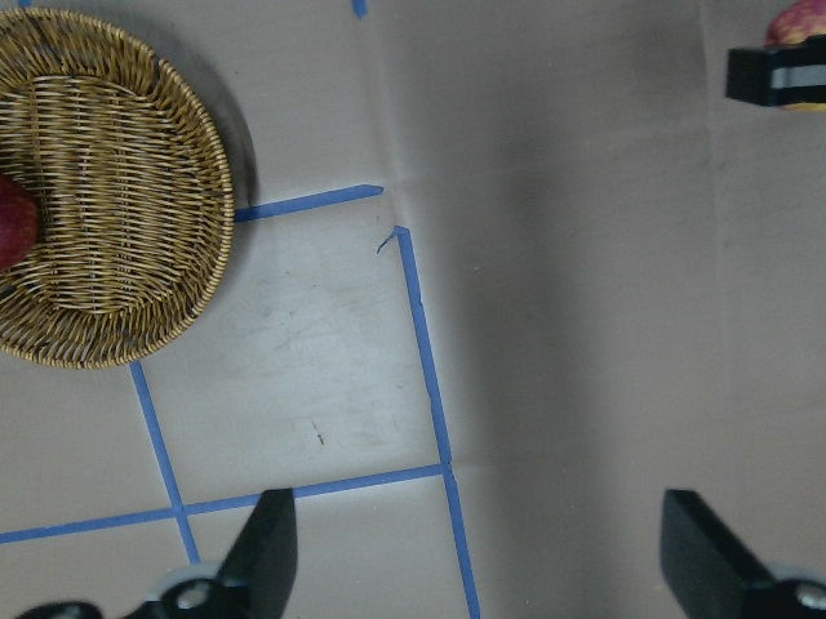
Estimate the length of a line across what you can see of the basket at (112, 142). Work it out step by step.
Physical size ~ 23.7 cm
Edge pixels: (117, 29), (117, 364)
Apparent size = 364 - 29 = 335 px
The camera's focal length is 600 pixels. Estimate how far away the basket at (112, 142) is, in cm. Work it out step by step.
Depth = focal length * physical size / apparent size = 600 * 23.7 / 335 = 42.4 cm
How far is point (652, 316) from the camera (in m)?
0.481
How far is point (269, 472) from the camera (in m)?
0.522
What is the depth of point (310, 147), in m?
0.452
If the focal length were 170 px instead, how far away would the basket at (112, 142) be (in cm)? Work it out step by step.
Depth = focal length * physical size / apparent size = 170 * 23.7 / 335 = 12.0 cm
